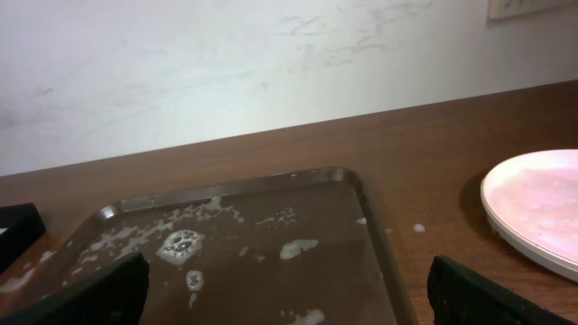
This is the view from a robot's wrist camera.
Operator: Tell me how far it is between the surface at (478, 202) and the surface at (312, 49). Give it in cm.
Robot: 38.1cm.
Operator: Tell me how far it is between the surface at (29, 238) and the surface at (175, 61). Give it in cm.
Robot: 37.7cm.
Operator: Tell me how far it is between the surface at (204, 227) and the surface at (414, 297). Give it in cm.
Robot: 25.8cm.
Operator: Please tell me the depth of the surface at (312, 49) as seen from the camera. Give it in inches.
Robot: 21.8in.
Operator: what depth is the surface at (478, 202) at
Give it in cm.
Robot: 33.5cm.
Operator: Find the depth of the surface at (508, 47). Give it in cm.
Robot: 54.3cm.
